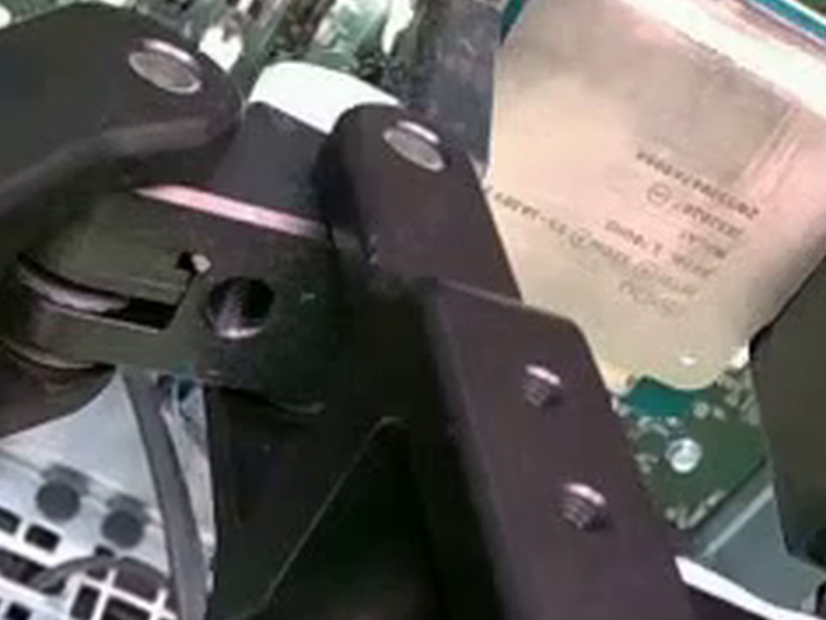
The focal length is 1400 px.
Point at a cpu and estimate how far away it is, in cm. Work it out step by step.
Location: (708, 155)
Edge pixels: (493, 64), (821, 259)
Apparent span = sqrt((821 - 493)^2 + (259 - 64)^2) = 382 px
True span ≈ 4.2 cm
Distance from the camera = focal length * true span / apparent span = 1400 * 4.2 / 382 = 15.4 cm
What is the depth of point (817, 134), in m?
0.143
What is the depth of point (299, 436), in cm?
10.0
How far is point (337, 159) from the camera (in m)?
0.108
